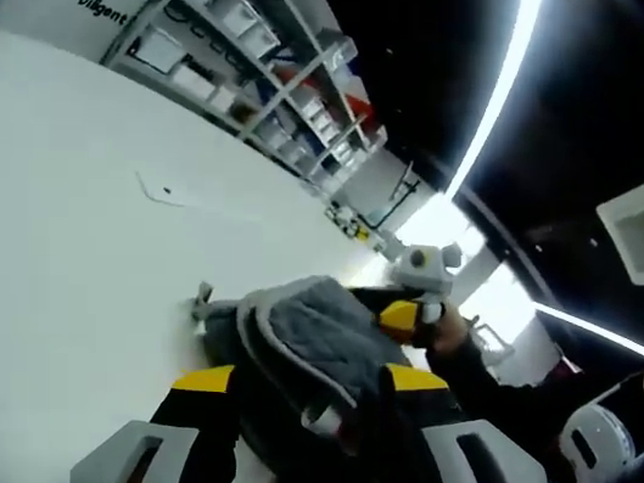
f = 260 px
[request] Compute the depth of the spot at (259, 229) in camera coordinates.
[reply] I'd say 0.39 meters.
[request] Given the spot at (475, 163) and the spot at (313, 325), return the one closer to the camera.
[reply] Should be the spot at (313, 325).
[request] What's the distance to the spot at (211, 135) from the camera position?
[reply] The depth is 0.67 meters.
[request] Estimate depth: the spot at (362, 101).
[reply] Approximately 4.29 meters.
